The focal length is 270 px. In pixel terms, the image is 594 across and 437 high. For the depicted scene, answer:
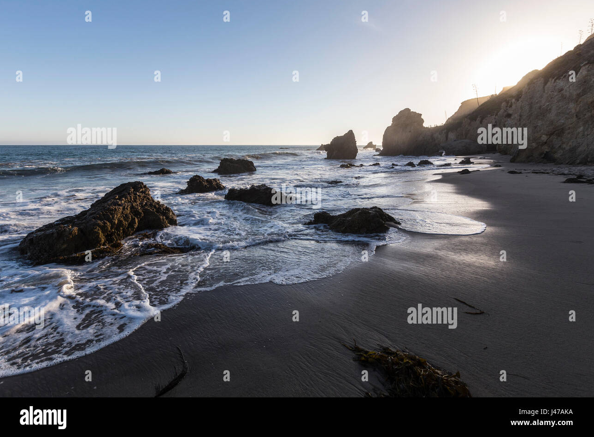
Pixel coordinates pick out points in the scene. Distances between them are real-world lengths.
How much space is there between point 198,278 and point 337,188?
13201 millimetres

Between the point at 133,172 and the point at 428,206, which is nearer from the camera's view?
the point at 428,206

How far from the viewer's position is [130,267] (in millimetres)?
4988

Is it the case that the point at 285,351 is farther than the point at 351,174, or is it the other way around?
the point at 351,174

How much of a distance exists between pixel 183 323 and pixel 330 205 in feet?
27.4

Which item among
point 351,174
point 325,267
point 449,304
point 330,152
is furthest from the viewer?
point 330,152

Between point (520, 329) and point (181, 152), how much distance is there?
82.9m

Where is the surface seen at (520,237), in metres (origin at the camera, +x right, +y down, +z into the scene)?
(4.67, 0.40, 5.65)

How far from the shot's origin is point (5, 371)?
8.30 feet

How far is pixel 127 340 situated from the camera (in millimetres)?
2954

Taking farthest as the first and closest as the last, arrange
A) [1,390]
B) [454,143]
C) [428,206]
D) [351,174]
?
[454,143], [351,174], [428,206], [1,390]

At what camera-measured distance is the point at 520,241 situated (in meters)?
5.44

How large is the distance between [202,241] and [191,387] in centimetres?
440

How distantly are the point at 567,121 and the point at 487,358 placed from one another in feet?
77.3

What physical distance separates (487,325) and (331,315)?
1.67 meters

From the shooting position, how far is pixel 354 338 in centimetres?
283

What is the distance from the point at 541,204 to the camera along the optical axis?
27.1 ft

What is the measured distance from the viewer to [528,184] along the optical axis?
477 inches

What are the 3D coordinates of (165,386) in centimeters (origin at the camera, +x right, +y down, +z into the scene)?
(-112, 143, 228)

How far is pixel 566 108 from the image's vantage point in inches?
707

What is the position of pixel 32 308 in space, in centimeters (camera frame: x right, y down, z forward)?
(-354, 120, 359)

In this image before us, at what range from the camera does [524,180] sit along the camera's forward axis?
13196 millimetres
